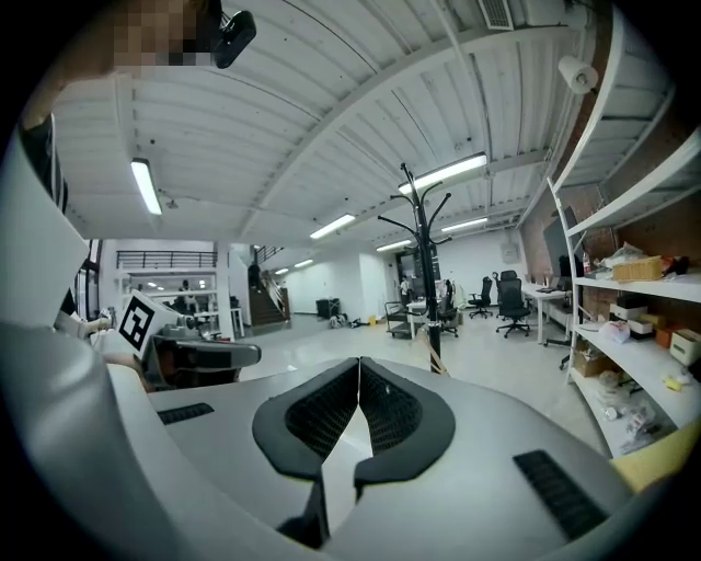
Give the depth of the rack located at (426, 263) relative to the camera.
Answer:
Around 0.719 metres.
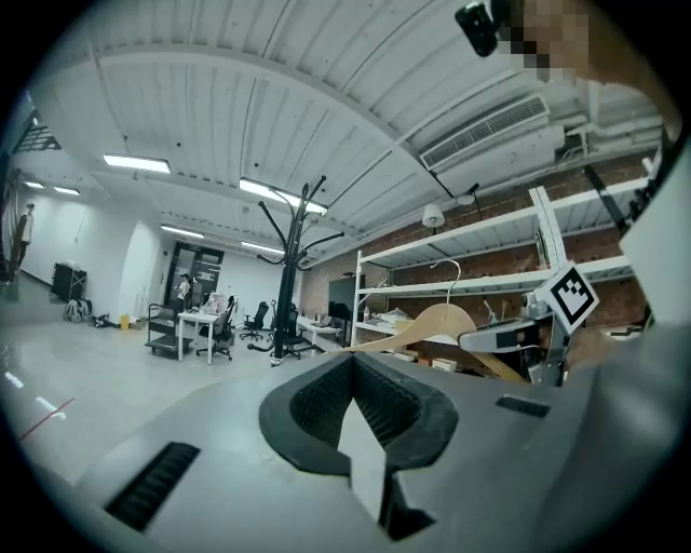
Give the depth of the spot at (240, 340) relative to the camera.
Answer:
Around 3.614 metres.
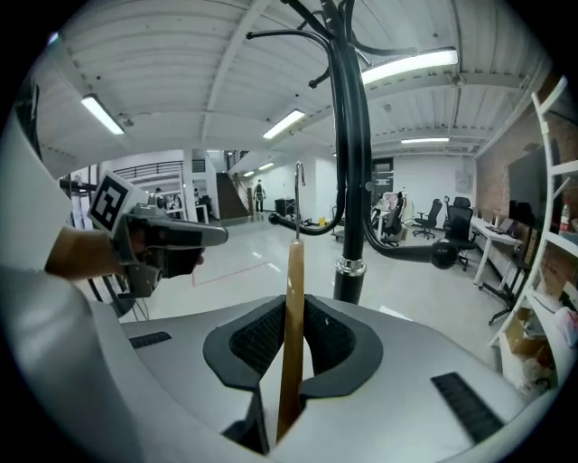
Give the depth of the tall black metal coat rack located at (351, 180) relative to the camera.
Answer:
Around 0.177 metres.
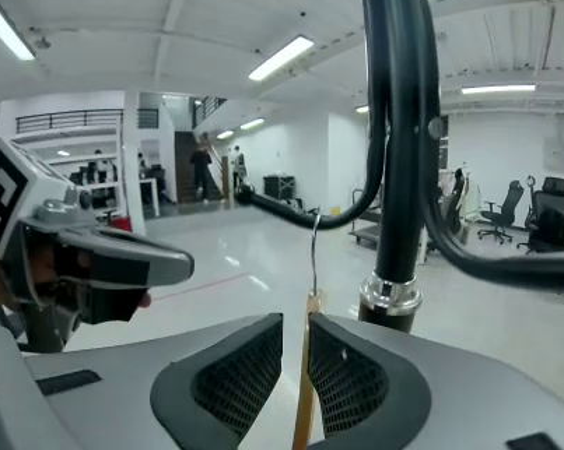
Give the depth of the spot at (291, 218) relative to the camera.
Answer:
Around 0.181 metres.
